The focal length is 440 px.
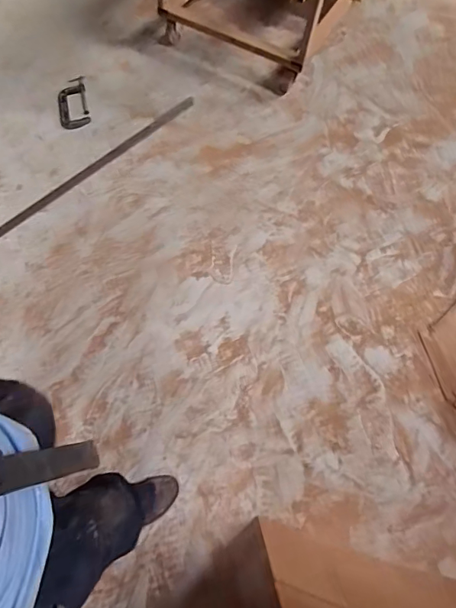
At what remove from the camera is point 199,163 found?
5.497 feet

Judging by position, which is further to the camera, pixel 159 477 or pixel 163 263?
pixel 163 263

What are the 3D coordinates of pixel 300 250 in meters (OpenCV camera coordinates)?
(0.258, -0.198, 1.585)

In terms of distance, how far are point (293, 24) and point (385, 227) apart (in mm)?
1136

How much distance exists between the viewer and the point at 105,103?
1.658 m

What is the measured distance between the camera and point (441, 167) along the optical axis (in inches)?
70.42

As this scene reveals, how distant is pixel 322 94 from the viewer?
1.854 meters

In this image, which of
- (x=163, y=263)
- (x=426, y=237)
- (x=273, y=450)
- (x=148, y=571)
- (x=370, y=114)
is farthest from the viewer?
(x=370, y=114)

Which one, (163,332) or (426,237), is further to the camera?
(426,237)

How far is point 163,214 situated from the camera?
1566mm

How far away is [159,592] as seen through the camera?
1.182 metres

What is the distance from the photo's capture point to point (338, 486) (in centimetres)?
131.2

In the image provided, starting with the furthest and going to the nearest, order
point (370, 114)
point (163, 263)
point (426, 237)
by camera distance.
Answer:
point (370, 114)
point (426, 237)
point (163, 263)

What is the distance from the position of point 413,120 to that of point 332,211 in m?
0.644

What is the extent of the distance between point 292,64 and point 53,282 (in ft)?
4.201

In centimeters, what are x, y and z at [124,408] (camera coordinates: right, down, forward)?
(-30.8, 30.0, 132.9)

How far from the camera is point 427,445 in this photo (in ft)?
4.513

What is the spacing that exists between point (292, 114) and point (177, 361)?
1.150m

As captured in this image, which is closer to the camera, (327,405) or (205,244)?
(327,405)

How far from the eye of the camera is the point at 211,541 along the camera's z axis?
1.238 meters

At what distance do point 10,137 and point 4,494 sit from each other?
153.7 cm

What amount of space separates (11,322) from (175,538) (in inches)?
30.67

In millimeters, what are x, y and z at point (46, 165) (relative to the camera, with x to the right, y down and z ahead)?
(-679, -518, 1537)
